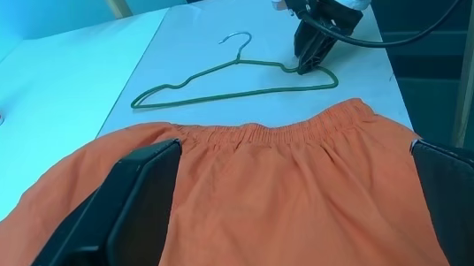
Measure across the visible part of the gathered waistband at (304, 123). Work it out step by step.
Actual size ≈ 18.2 cm
Edge pixels: (194, 140), (374, 113)
Size in pixels = sqrt((374 - 194)^2 + (140 - 113)^2) = 182 px
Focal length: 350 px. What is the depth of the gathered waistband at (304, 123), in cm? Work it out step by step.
Depth = focal length * actual size / size in pixels = 350 * 18.2 / 182 = 35.0 cm
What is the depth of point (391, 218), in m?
0.252
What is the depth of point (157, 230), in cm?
8.4
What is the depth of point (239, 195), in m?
0.296
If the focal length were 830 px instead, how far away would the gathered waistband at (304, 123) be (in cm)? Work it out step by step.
Depth = focal length * actual size / size in pixels = 830 * 18.2 / 182 = 83.0 cm
